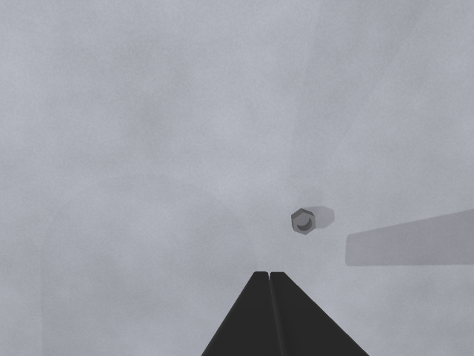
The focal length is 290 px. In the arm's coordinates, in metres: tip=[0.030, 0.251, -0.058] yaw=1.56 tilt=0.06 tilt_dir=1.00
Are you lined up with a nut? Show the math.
Nut: pixel (306, 226)
Spot straight below the gripper: (262, 258)
Error right in the picture ≈ 0.020 m
Error up in the picture ≈ 0.016 m
Picture right, in the arm's axes = (cos(yaw), sin(yaw)) = (cos(1.56), sin(1.56)) = (0.011, 1.000)
Picture up, in the arm's axes = (-sin(yaw), cos(yaw)) = (-1.000, 0.011)
Move = error right * picture right + error up * picture up = 0.020 * (0.011, 1.000) + 0.016 * (-1.000, 0.011) = (-0.016, 0.020) m
Target = tip + move = (0.030, 0.251) + (-0.016, 0.020) = (0.014, 0.271) m
Length of the move = sqrt((-0.016)^2 + 0.020^2) = 0.026 m
Lined up (within 0.02 m)? 0.026 >= 0.02, so no
